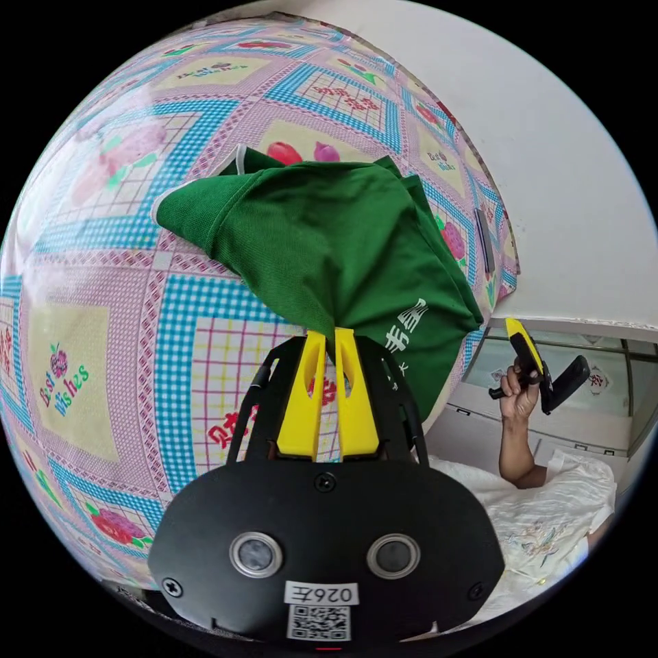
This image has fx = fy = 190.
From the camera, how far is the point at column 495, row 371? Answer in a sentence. It's about 195.9 cm away.
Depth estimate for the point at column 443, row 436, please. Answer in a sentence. That's 164.1 cm.
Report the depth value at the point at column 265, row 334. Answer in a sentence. It's about 16.2 cm away.
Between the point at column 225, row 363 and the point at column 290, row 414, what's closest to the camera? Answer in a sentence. The point at column 290, row 414 is closest.
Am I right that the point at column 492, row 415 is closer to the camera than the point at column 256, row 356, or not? no
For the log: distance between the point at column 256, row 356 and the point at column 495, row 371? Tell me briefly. Approximately 288.6 cm.
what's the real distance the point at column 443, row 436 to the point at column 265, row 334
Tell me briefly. Around 219.2 cm, point to point.
